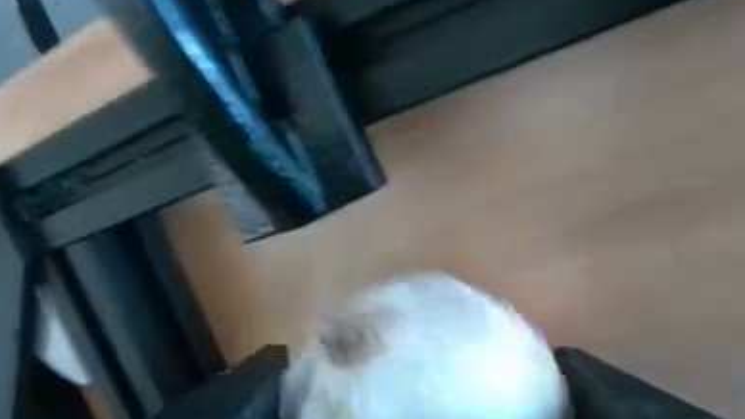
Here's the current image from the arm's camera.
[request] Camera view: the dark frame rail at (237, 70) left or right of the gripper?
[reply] Left
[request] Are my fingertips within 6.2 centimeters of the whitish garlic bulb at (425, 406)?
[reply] Yes
